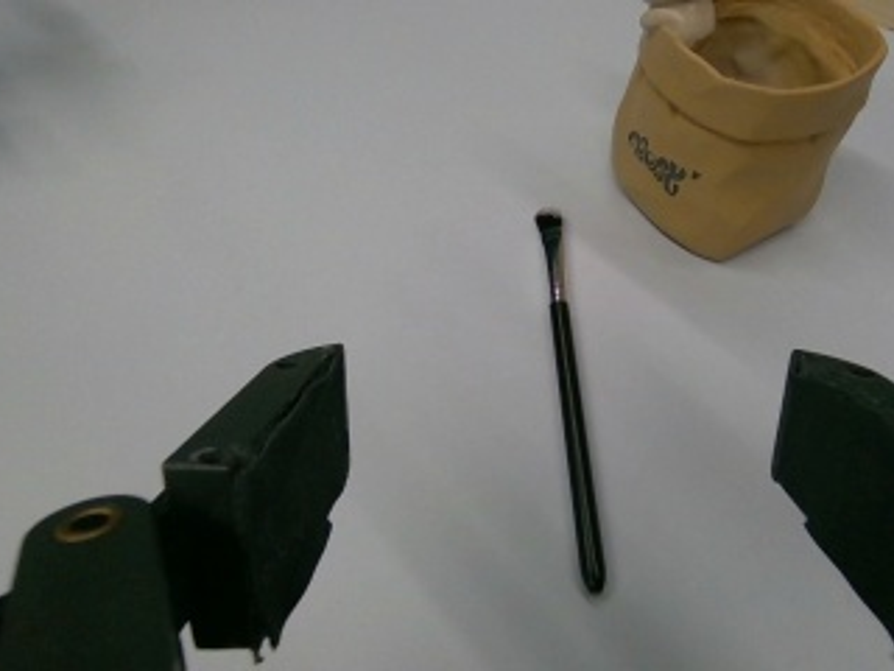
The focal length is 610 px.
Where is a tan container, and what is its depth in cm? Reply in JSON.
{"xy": [744, 102], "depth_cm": 18.5}
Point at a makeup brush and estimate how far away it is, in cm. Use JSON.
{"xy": [548, 222], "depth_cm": 25.4}
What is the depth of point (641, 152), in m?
0.234
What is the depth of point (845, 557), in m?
0.083
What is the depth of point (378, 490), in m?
0.194
